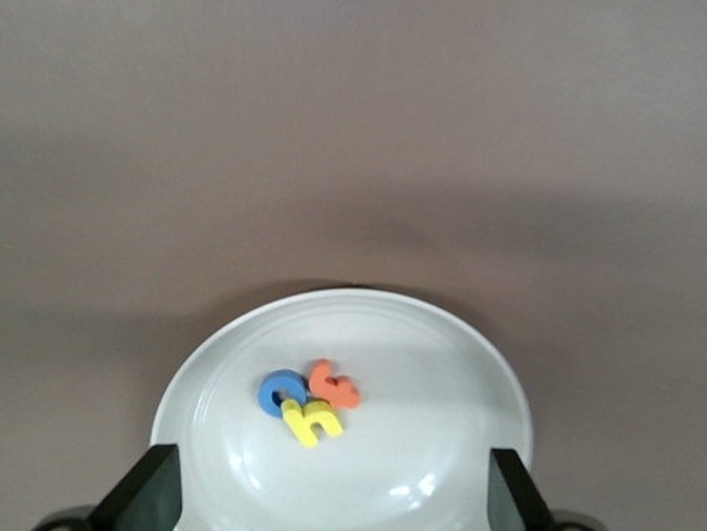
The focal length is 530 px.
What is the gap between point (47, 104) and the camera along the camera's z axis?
0.778 ft

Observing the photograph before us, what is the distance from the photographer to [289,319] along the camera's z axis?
0.27 meters

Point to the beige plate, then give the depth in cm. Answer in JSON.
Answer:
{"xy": [468, 486], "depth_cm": 30.5}

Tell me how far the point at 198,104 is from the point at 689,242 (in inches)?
10.17

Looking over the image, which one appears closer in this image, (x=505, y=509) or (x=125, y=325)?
(x=505, y=509)

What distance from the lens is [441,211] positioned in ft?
0.86

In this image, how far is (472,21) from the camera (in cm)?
23.5

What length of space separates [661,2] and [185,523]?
35.3cm

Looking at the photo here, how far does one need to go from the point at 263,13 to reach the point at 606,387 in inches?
10.54

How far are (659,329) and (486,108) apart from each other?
160 millimetres

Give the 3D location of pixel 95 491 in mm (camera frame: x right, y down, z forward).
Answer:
(-146, 128, 302)

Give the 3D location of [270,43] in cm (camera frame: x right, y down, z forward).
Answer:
(-3.7, -9.8, 23.4)

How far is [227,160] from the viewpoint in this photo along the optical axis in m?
0.25

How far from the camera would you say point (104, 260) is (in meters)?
0.26

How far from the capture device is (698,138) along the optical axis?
257 millimetres

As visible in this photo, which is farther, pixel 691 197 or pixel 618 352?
pixel 618 352

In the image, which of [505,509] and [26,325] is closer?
[505,509]

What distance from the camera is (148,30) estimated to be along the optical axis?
0.23 m
